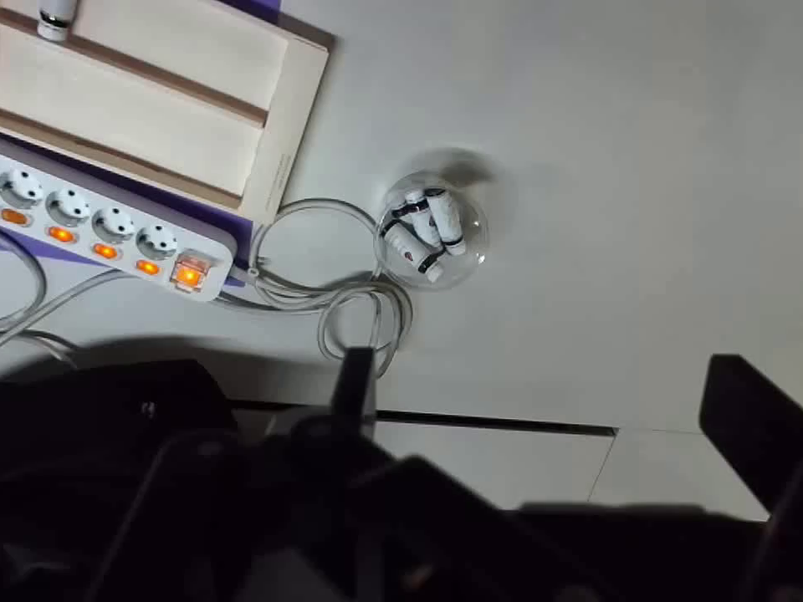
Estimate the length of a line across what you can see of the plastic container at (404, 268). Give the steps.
Actual size ~ 12.5 cm
Edges: (376, 230), (487, 230)
Apparent size = 487 - 376 = 111 px
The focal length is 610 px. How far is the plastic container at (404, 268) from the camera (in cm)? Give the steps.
Depth = focal length * actual size / apparent size = 610 * 12.5 / 111 = 68.7 cm
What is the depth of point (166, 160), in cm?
60.7
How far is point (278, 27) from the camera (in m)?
0.560
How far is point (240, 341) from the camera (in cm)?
73.0
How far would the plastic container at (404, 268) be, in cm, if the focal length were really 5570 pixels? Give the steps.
Depth = focal length * actual size / apparent size = 5570 * 12.5 / 111 = 627.3 cm
